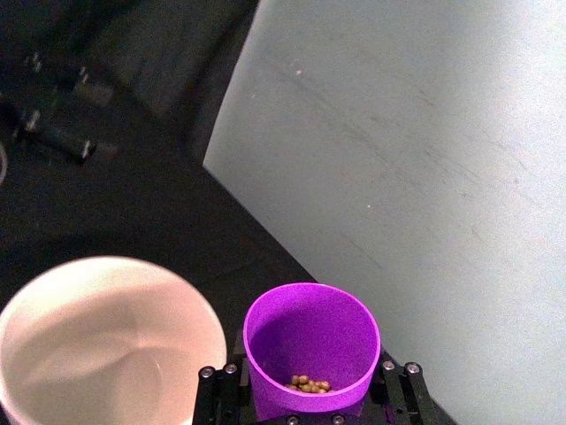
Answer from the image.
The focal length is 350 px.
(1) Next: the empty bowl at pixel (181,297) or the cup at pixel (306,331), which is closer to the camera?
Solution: cup
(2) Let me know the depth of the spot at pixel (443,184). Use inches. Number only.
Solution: 26.0
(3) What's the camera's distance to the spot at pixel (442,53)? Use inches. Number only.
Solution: 25.0
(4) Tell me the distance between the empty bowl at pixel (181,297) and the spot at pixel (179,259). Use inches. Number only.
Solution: 5.2
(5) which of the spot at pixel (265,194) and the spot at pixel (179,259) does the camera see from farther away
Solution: spot at pixel (265,194)
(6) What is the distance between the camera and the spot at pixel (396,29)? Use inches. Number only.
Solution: 26.5
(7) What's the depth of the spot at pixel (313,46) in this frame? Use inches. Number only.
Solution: 30.5
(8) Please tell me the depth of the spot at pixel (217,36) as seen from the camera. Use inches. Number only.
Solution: 31.0
